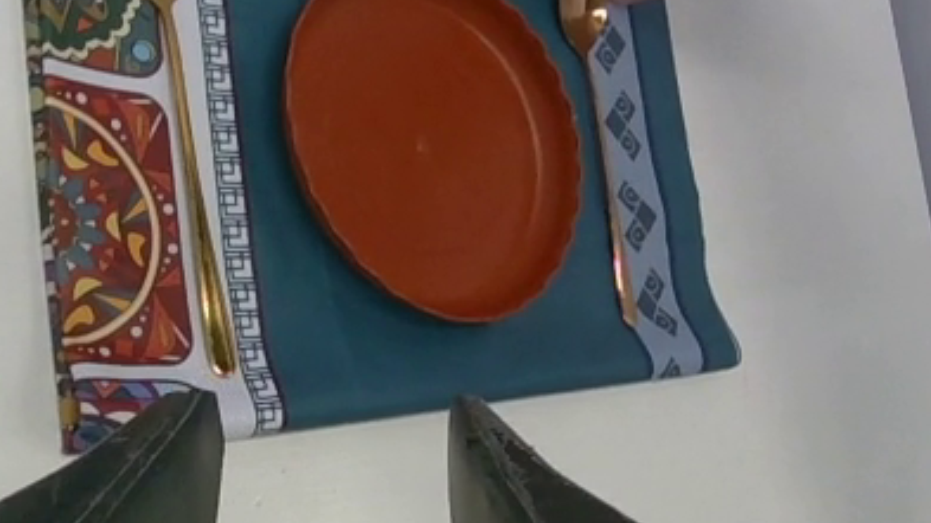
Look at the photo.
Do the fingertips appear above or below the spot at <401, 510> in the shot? above
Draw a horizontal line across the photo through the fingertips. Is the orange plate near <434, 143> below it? no
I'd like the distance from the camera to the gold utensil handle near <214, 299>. 36.2 cm
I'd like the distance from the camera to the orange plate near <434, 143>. 44.4 cm
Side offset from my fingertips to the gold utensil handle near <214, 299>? left by 5.4 cm
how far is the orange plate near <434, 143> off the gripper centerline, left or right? right by 3.8 cm
